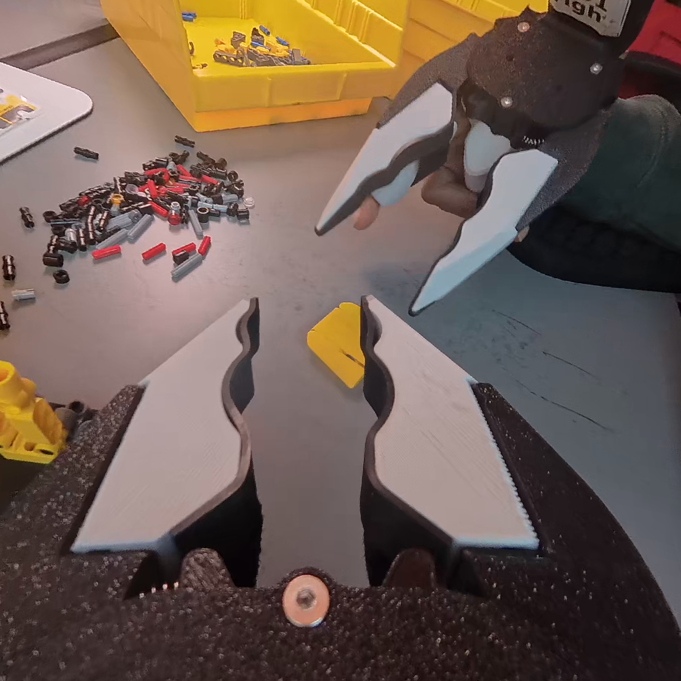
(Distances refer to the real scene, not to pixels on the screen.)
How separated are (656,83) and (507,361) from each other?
0.93 m

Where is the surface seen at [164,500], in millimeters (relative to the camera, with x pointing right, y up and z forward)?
(-30, -27, 67)

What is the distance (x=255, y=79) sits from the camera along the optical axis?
1.041 feet

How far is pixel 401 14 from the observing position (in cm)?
36.7

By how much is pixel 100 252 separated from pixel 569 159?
0.850 ft

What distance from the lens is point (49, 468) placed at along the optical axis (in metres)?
0.07

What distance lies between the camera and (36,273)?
0.22 metres

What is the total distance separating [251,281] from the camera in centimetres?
25.1

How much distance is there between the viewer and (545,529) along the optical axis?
0.07 m

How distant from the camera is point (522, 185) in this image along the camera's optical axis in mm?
210

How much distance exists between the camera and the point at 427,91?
227 millimetres

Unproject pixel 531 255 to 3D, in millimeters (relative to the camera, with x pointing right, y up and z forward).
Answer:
(144, 65, 321)

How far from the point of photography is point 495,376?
0.25 metres

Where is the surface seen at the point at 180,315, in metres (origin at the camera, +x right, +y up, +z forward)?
(-0.091, 0.014, 0.223)
